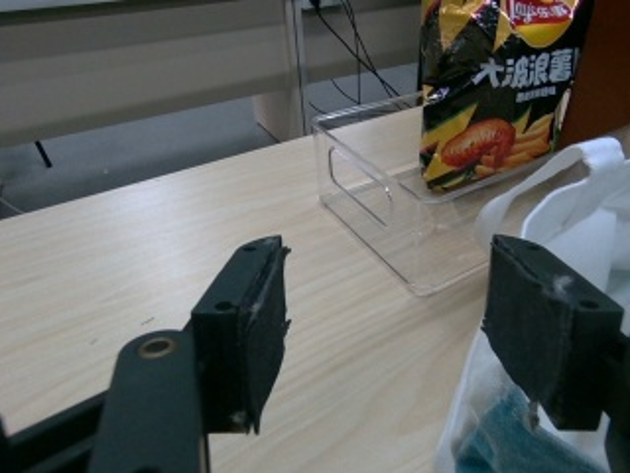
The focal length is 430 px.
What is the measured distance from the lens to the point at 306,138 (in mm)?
510

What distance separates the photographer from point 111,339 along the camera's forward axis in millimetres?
285

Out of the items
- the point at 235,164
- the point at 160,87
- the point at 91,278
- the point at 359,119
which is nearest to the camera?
the point at 91,278

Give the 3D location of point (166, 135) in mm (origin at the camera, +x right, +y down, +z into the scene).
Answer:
(-731, -503, 2192)

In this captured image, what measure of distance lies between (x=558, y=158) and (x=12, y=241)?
41.5 centimetres

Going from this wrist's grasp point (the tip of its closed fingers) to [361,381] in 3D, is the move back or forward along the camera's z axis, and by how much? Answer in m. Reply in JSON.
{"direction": "forward", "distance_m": 0.131}

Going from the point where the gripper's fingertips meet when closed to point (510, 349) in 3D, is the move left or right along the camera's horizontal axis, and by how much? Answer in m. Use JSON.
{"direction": "right", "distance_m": 0.021}

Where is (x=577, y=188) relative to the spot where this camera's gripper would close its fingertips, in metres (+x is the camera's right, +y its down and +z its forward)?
(0.085, -0.027, 0.050)

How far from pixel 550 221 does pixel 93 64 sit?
4.894 ft

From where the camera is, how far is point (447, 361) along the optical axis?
248 millimetres

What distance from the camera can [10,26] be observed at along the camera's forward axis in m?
1.22

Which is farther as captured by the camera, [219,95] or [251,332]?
[219,95]

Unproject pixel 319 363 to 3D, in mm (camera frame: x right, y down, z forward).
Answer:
(3, 76, 256)

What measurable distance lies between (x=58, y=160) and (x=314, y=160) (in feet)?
6.40

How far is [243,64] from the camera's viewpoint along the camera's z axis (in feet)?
5.06

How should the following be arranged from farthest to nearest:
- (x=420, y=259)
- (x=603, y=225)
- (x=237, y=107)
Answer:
(x=237, y=107), (x=420, y=259), (x=603, y=225)

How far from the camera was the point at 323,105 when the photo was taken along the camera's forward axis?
2.23 m

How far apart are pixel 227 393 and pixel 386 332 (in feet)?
0.68

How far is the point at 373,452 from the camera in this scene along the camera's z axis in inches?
8.29

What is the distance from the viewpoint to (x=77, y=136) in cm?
221.6

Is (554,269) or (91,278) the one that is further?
(91,278)

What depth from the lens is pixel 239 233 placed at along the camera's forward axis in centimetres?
36.8

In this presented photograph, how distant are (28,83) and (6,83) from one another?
49 mm

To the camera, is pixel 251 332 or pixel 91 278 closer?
pixel 251 332

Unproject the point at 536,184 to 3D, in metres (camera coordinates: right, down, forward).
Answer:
(0.102, -0.024, 0.188)

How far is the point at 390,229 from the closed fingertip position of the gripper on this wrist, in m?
0.18

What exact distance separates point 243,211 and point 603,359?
348mm
